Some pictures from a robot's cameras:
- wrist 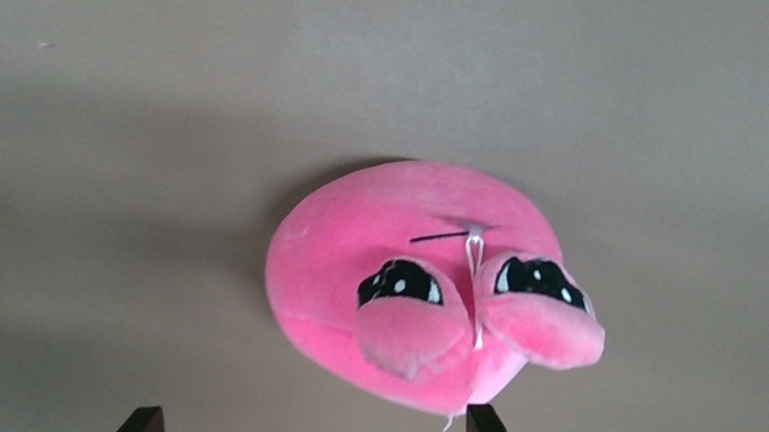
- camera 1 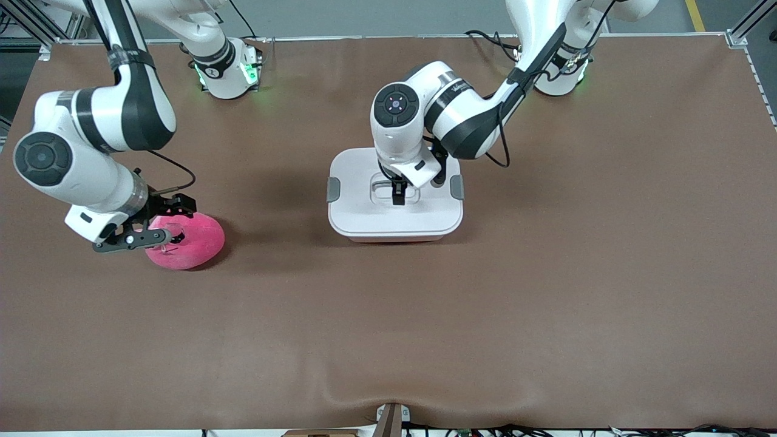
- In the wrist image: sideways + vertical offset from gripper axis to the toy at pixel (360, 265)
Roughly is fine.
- Translate 17mm right and 29mm up.
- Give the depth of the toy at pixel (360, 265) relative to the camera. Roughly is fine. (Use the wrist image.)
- The depth is 261mm.
